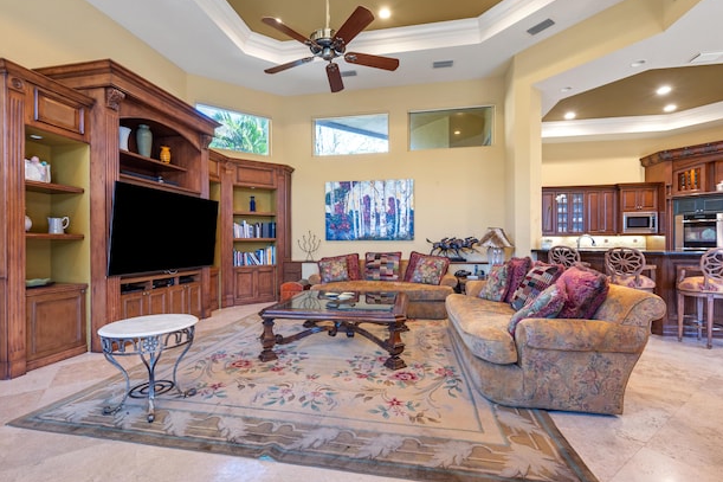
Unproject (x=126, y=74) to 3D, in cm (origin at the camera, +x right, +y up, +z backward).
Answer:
(-244, 172, -350)

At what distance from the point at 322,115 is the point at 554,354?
5.74 metres

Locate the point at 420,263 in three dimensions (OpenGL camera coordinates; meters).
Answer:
(0.94, -0.36, -5.41)

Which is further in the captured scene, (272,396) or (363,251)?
(363,251)

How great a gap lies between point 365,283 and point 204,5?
4.23 metres

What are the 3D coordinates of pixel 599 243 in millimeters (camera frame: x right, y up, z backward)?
(5577, -60, -7988)

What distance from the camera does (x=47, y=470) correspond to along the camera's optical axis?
1.65 meters

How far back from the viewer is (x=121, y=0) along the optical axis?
4057 mm

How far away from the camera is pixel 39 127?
9.92 ft

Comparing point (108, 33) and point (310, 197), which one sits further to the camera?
point (310, 197)

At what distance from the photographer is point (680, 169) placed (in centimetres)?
712

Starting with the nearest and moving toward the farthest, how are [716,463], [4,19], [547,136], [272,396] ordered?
[716,463]
[272,396]
[4,19]
[547,136]

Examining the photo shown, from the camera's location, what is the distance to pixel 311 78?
5.95m

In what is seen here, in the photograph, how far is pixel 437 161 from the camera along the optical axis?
616cm

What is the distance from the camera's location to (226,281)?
5.80 metres

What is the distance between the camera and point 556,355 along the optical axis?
219cm

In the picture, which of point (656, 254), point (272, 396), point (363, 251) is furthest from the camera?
point (363, 251)

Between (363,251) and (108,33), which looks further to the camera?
(363,251)

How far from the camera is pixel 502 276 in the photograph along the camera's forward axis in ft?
12.6

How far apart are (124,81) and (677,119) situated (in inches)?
393

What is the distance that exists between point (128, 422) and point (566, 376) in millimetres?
2791

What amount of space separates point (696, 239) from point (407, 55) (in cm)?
695

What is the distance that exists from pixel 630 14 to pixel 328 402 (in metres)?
5.35
